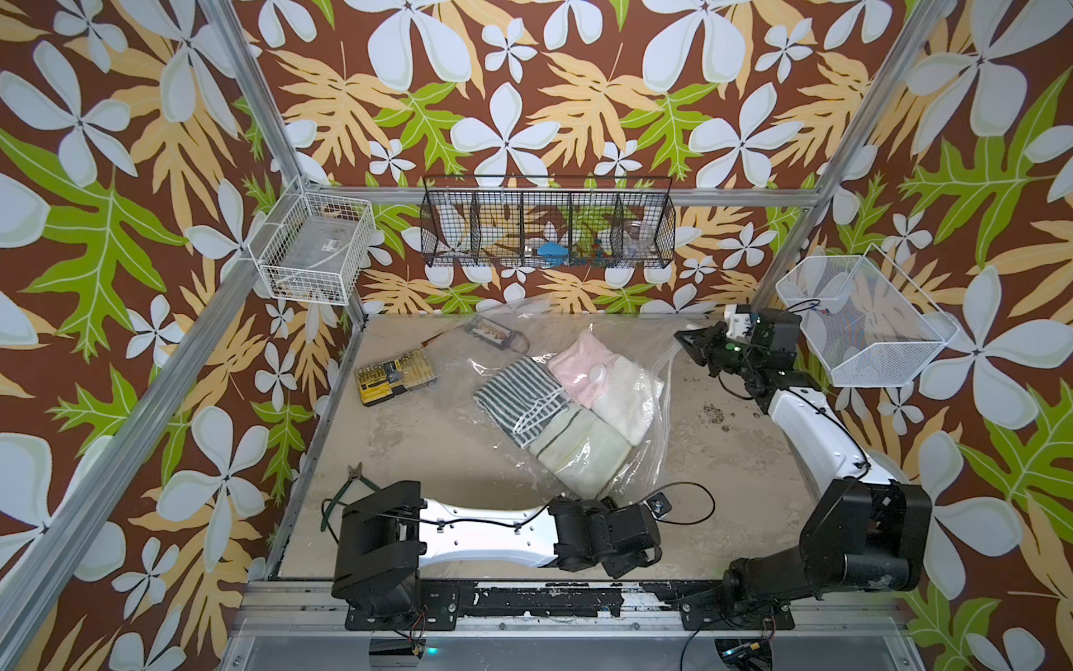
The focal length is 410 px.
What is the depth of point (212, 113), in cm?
69.6
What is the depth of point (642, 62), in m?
0.756
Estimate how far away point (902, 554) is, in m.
0.435
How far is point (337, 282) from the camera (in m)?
0.782
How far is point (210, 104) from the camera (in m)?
0.691
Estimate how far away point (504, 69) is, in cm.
76.5
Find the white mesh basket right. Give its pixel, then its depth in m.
(868, 326), 0.828 m
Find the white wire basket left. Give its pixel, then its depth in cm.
(307, 242), 89.0 cm
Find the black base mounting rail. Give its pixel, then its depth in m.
(507, 606), 0.765 m
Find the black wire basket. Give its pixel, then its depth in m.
(482, 222), 0.994 m
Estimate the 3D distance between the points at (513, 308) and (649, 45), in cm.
71.3
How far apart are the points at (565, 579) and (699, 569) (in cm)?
26.6
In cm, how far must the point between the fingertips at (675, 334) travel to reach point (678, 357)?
5.2
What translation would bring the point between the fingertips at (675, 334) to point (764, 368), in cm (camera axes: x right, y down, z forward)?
8.5, 6.6, -17.5
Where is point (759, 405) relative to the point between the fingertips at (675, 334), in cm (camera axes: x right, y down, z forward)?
6.5, 12.3, -19.6
